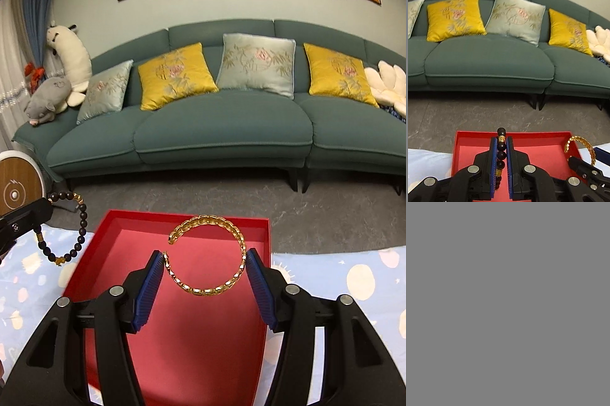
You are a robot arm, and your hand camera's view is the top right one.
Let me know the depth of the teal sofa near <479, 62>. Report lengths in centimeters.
66.7 cm
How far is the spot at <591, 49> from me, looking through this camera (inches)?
41.7 in
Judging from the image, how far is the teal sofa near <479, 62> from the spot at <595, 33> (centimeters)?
127.1 cm
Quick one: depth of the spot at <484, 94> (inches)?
41.3 in
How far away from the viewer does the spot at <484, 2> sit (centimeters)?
97.6 cm
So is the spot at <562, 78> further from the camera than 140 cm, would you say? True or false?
false
